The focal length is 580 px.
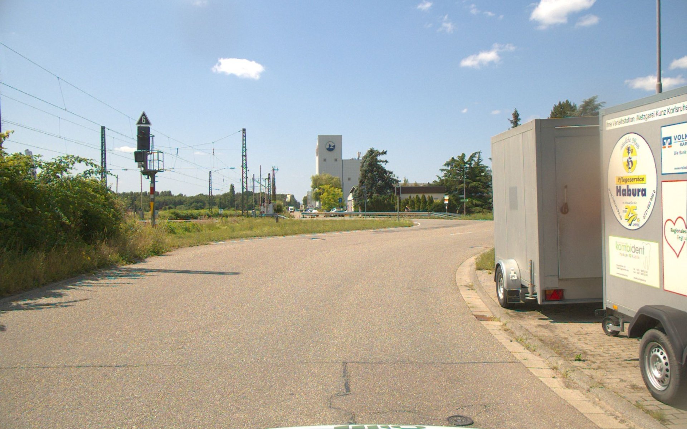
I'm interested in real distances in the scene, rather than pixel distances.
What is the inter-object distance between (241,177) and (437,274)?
62.3 metres

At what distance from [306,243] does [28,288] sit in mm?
12569

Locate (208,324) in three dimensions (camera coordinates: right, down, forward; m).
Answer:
(-1.81, 1.38, 7.42)

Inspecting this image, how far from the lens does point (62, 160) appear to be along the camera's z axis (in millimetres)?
12403

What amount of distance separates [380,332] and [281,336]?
1.21 m

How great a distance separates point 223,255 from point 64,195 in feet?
17.4

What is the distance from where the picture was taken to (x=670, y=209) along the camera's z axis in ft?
15.6

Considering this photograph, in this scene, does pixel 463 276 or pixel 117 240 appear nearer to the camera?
pixel 463 276

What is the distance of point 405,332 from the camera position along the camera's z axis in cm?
709

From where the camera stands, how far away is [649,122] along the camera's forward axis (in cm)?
498

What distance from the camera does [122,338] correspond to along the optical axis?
21.4 feet

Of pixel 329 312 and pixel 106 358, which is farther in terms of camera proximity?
pixel 329 312

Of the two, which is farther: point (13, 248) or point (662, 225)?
point (13, 248)

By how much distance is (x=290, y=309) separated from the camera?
8.60 m

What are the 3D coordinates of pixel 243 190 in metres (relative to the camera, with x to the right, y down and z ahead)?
(-13.41, -2.47, 73.45)

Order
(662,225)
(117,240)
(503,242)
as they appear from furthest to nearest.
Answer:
(117,240) → (503,242) → (662,225)

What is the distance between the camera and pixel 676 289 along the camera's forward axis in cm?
472

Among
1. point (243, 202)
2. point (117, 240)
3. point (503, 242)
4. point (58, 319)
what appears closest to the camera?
point (58, 319)

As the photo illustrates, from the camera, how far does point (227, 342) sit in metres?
6.46

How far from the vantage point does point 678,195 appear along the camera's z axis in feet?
15.2

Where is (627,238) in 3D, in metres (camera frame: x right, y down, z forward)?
(2.63, 0.25, 5.45)

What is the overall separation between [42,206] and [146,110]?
70.6 ft

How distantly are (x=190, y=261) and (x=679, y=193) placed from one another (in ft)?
41.7
